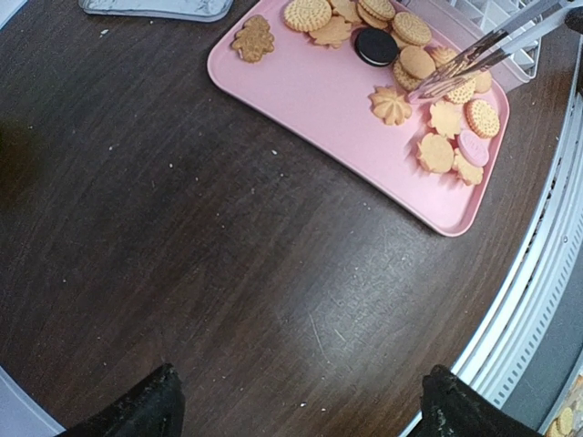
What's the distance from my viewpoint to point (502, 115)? about 306 millimetres
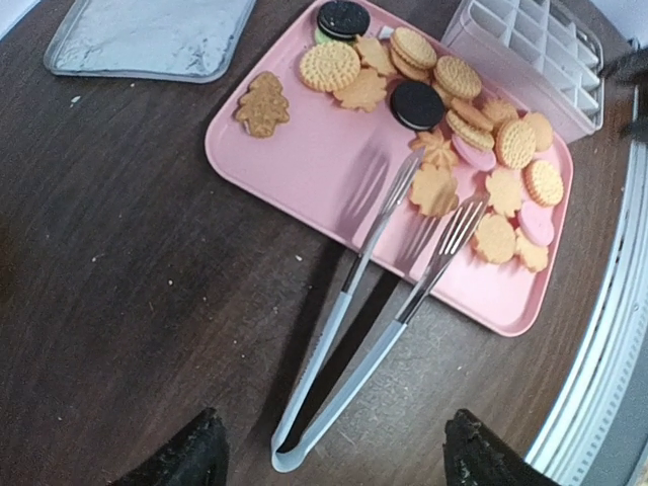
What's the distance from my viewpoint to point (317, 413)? about 226 millimetres
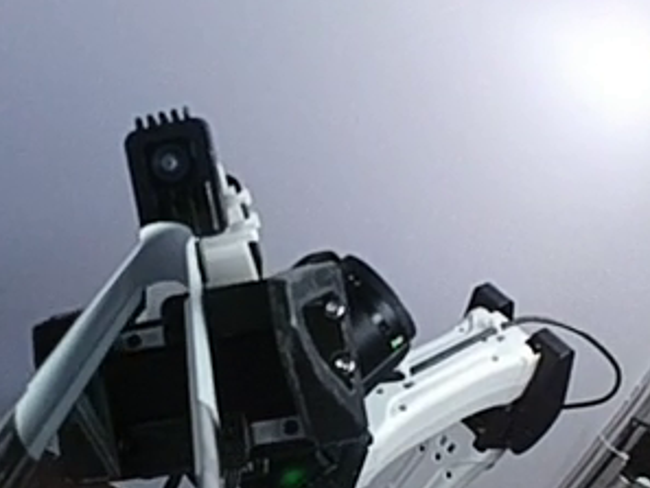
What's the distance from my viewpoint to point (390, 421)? about 441 millimetres
